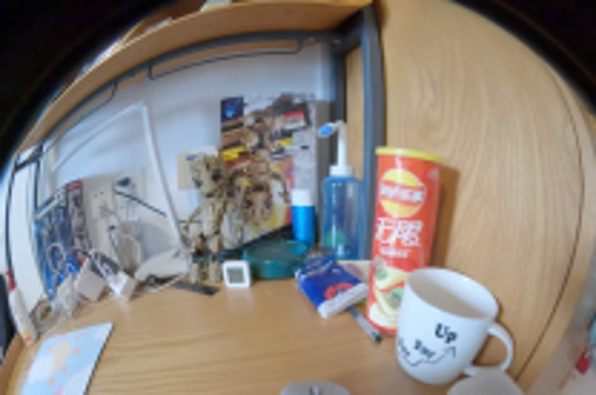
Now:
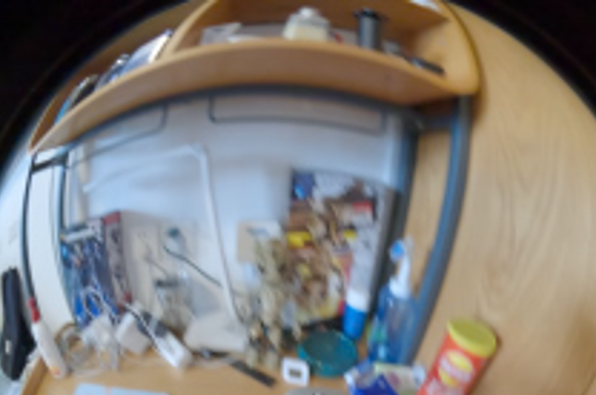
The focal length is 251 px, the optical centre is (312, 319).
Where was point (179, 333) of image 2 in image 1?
[131, 272]
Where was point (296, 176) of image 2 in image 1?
[225, 101]
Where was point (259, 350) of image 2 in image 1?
[201, 263]
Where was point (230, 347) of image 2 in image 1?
[176, 271]
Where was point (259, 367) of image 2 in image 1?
[203, 282]
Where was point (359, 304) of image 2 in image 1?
[304, 202]
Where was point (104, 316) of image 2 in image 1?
[68, 276]
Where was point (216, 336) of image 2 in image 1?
[163, 265]
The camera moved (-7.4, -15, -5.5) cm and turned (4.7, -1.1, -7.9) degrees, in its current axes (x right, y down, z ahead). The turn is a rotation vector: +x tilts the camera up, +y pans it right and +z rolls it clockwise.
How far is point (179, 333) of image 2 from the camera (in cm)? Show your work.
In image 1: (131, 272)
Lens distortion: too large to triangulate
Depth ~ 51.6 cm
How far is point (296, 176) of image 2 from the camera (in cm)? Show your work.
In image 1: (225, 101)
Lens distortion: too large to triangulate
Depth ~ 40.0 cm
